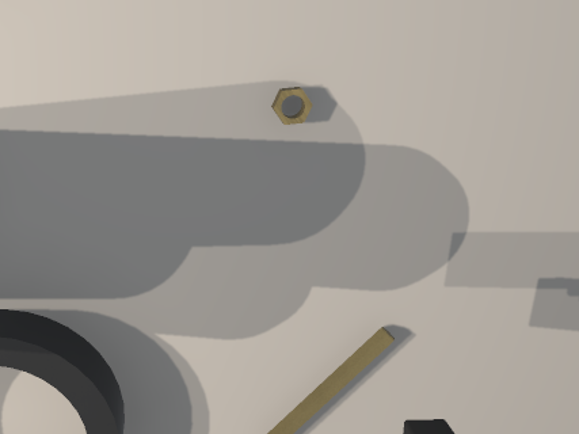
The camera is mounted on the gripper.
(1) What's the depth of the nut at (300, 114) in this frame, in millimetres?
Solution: I'd say 263 millimetres.
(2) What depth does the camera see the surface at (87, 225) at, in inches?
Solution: Its depth is about 10.6 inches.
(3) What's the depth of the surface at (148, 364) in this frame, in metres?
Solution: It's about 0.291 metres away.
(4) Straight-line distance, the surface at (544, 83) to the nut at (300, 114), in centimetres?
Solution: Around 9.5 centimetres, point to point.
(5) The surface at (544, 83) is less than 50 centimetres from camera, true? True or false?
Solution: true
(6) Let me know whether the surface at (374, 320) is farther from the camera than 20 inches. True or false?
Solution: false
